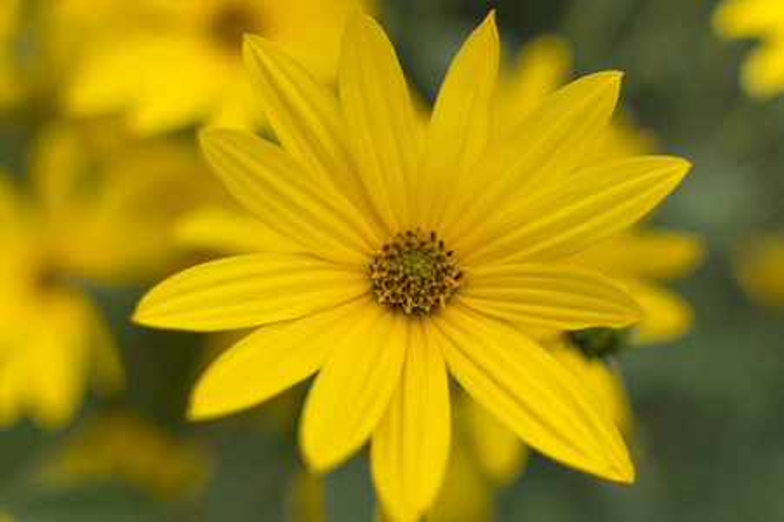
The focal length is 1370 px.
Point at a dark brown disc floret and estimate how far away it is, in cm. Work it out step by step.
Location: (416, 272)
Opposite edges: (372, 270), (461, 274)
Span in the image = √((461 - 372)² + (274 - 270)²) = 89 px
True span ≈ 1.5 cm
Distance = focal length · true span / span in the image = 1370 · 1.5 / 89 = 23.1 cm
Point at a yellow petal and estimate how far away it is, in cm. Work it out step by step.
Location: (249, 293)
Opposite edges: (138, 307), (369, 277)
Span in the image = √((369 - 138)² + (307 - 277)²) = 233 px
True span ≈ 3.6 cm
Distance = focal length · true span / span in the image = 1370 · 3.6 / 233 = 21.2 cm
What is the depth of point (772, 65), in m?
0.289
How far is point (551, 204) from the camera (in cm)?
21.6
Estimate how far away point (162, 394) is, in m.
0.335
